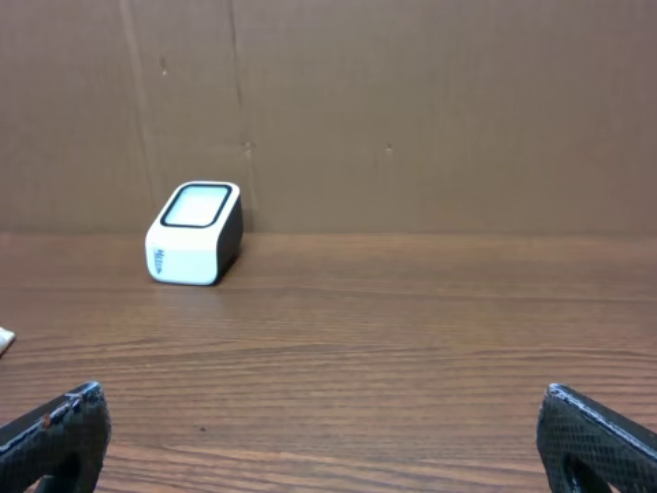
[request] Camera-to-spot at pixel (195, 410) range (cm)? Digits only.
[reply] 33.8
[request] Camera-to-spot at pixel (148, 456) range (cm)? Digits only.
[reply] 30.0
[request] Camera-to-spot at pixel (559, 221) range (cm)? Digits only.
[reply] 60.7
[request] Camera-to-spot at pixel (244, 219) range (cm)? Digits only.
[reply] 64.8
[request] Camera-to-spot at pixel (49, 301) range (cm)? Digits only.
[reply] 48.8
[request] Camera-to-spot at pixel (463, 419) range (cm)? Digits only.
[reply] 32.2
